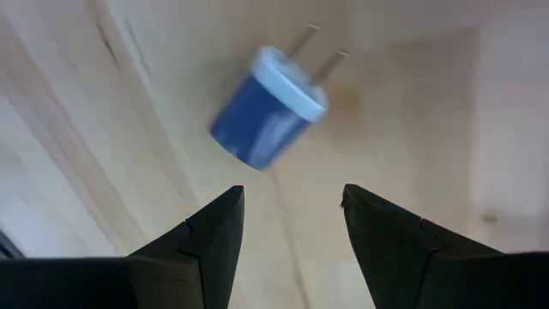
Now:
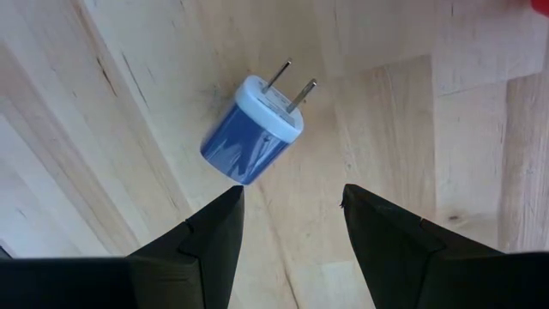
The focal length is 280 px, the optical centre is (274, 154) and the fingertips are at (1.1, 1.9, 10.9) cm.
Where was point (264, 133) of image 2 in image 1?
[282, 108]
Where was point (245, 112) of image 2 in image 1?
[261, 83]
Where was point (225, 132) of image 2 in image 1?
[237, 106]
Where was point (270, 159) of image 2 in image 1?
[288, 140]
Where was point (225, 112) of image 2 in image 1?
[238, 83]
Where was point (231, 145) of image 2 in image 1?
[244, 121]
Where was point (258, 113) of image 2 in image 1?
[276, 84]
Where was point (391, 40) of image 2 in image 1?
[433, 10]
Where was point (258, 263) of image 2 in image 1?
[268, 260]
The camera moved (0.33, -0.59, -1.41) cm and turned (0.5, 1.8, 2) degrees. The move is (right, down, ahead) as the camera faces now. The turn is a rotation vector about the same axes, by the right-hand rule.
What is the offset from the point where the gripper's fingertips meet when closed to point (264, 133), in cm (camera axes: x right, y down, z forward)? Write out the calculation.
Same point in image 1: (282, 108)
Lens distortion: small
With the camera's turn undone = (282, 108) rotated by (-0.5, -1.8, -2) degrees = (272, 110)
Parallax in y = 110 - 133 = -23 px
Pixels from centre = 110 - 154 = -44 px
Depth = (focal length * move down - pixels from centre * move ahead) / parallax = (280 * (-0.59) - (-44) * (-1.41)) / (-23) = (-165.2 - 62.04) / (-23) = -227.24 / (-23) = 9.9 cm
Right of the camera = (x - centre x) * depth / focal length = (264 - 274) * 9.9 / 280 = -0.4 cm
Down from the camera = (y - centre y) * depth / focal length = (133 - 154) * 9.9 / 280 = -0.7 cm
From the fingertips = (right, down, depth) - fingertips = (-0.4, -0.7, 9.9) - (1.1, 1.9, 10.9) = (-1.5, -2.6, -1.0) cm
If I closed now, would that point be between the fingertips? no
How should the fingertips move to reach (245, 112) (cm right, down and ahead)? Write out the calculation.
Same point in image 1: (261, 83)
Lens distortion: small
With the camera's turn undone = (261, 83) rotated by (-0.5, -1.8, -2) degrees = (250, 86)
Parallax in y = 86 - 112 = -26 px
Pixels from centre = 86 - 154 = -68 px
Depth = (focal length * move down - pixels from centre * move ahead) / parallax = (280 * (-0.59) - (-68) * (-1.41)) / (-26) = (-165.2 - 95.88) / (-26) = -261.08 / (-26) = 10.0 cm
Right of the camera = (x - centre x) * depth / focal length = (245 - 274) * 10.0 / 280 = -1.0 cm
Down from the camera = (y - centre y) * depth / focal length = (112 - 154) * 10.0 / 280 = -1.5 cm
From the fingertips = (right, down, depth) - fingertips = (-1.0, -1.5, 10.0) - (1.1, 1.9, 10.9) = (-2.1, -3.4, -0.9) cm
If I closed now, would that point be between the fingertips? no
